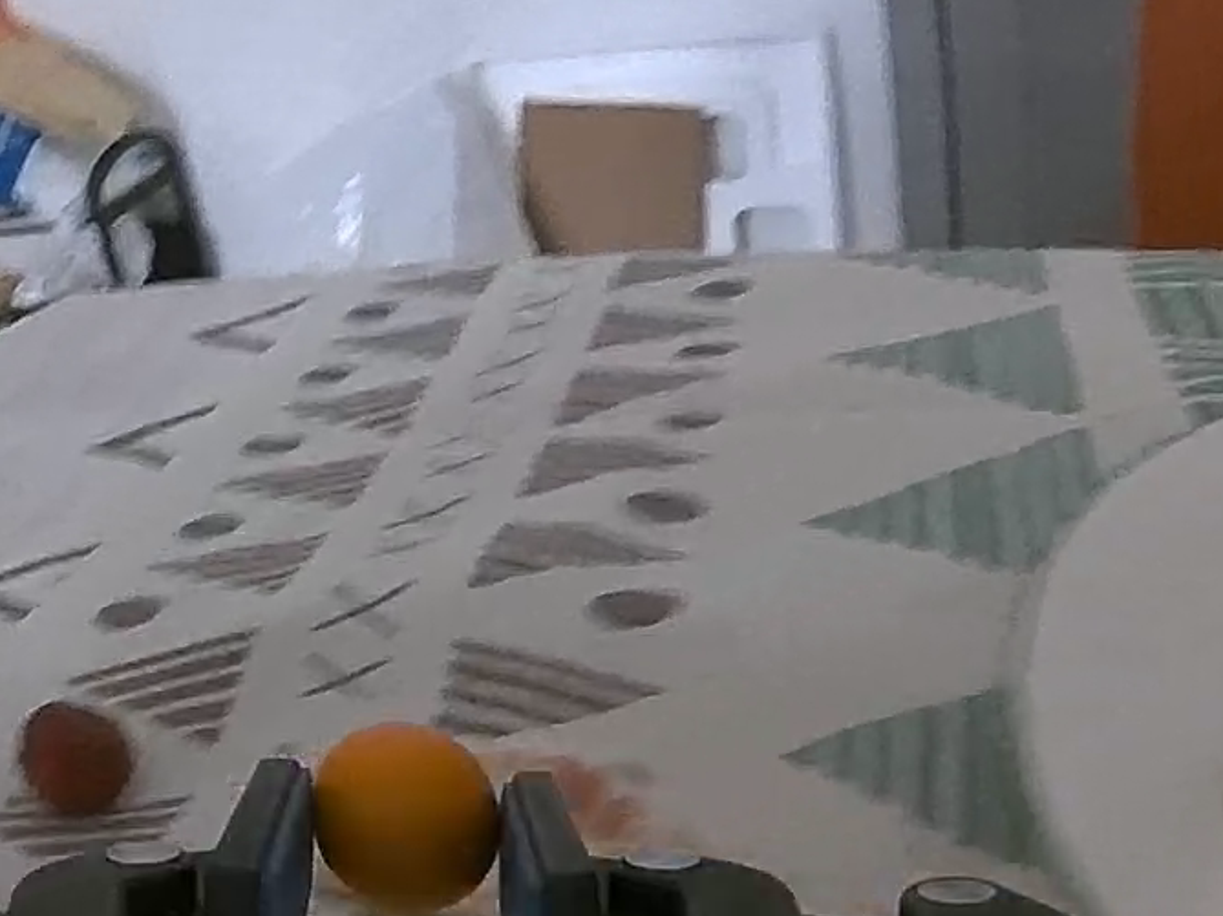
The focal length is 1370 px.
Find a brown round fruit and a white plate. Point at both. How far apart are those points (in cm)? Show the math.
Brown round fruit: pixel (75, 754), depth: about 28.0 cm
White plate: pixel (1181, 543), depth: about 24.0 cm
Difference in the image plane: about 22.8 cm
Depth difference = 28.0 - 24.0 = 4.0 cm
Total distance = sqrt(difference in the image plane^2 + depth difference^2) = sqrt(22.8^2 + 4.0^2) = 23.1 cm
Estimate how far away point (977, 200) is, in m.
1.567
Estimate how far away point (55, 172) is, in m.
1.800
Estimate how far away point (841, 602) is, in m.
0.291
